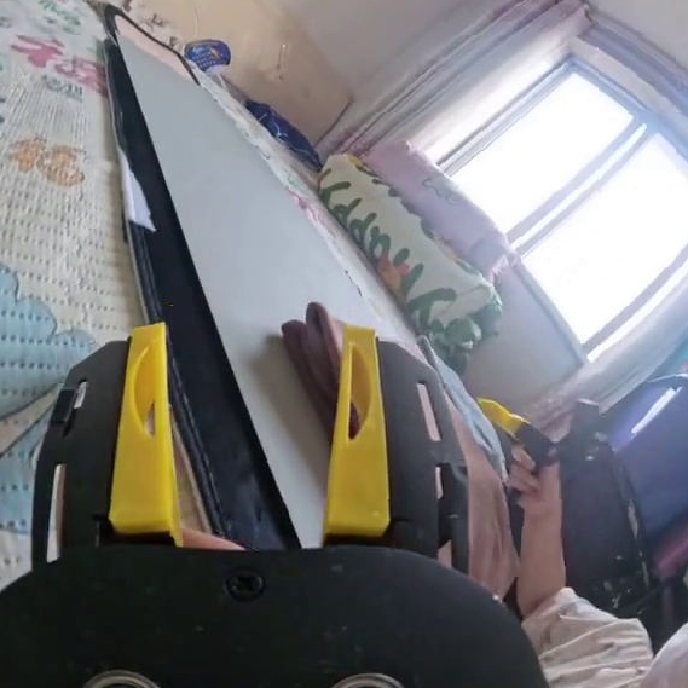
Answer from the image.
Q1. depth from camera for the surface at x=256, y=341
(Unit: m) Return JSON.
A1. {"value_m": 0.33}

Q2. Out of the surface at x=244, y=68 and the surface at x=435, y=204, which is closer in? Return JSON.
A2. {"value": "surface at x=435, y=204"}

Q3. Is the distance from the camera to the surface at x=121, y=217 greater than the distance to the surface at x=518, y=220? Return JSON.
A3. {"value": false}

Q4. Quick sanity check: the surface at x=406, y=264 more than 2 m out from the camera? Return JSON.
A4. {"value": false}

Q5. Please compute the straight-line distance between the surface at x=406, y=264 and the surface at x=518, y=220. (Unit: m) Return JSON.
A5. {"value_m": 1.45}

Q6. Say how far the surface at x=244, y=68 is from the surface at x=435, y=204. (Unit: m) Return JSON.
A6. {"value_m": 1.84}

